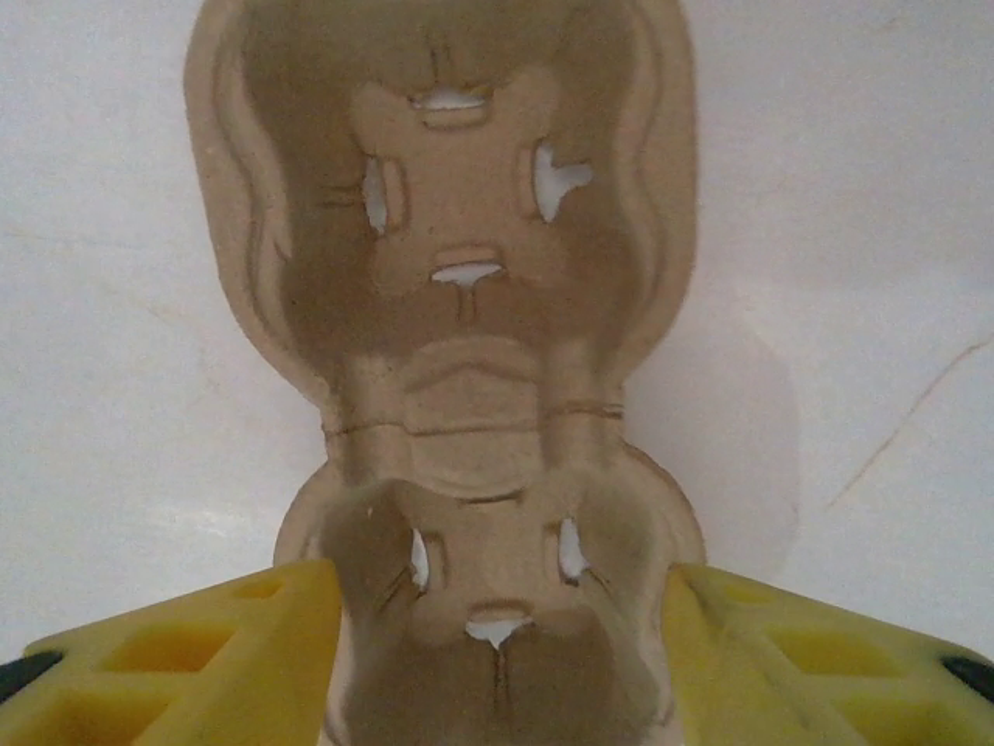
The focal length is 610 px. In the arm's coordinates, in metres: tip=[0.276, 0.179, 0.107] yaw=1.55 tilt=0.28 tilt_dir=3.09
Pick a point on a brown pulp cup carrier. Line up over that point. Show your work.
Brown pulp cup carrier: at (468, 395)
Going straight down, the gripper lands at: (499, 478)
Offset right in the image ≈ -0.007 m
Offset up in the image ≈ 0.020 m
Image right, in the arm's axes = (cos(yaw), sin(yaw)) = (cos(1.55), sin(1.55)) = (0.021, 1.000)
Image up, in the arm's axes = (-sin(yaw), cos(yaw)) = (-1.000, 0.021)
Move = offset right * image right + offset up * image up = -0.007 * (0.021, 1.000) + 0.020 * (-1.000, 0.021) = (-0.020, -0.007) m
Target = tip + move = (0.276, 0.179) + (-0.020, -0.007) = (0.256, 0.172) m
Length of the move = sqrt((-0.020)^2 + (-0.007)^2) = 0.021 m
Lined up already (within 0.02 m)? 0.021 >= 0.02, so no
